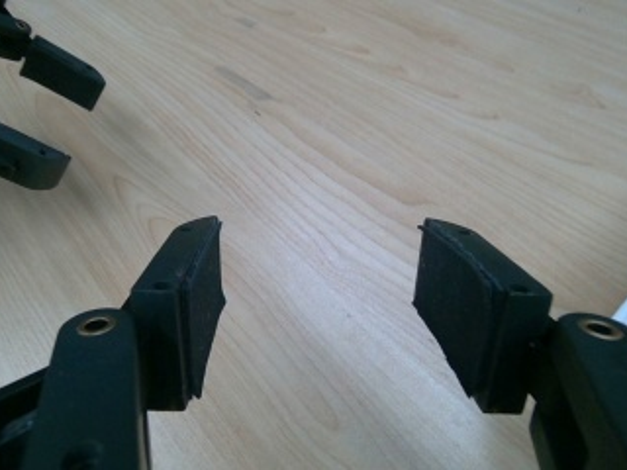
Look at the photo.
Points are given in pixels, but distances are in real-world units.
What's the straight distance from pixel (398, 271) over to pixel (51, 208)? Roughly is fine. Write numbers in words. Twenty-one centimetres.
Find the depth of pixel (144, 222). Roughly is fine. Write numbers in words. Twenty-four centimetres.
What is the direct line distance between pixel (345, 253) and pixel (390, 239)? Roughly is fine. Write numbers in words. Three centimetres.
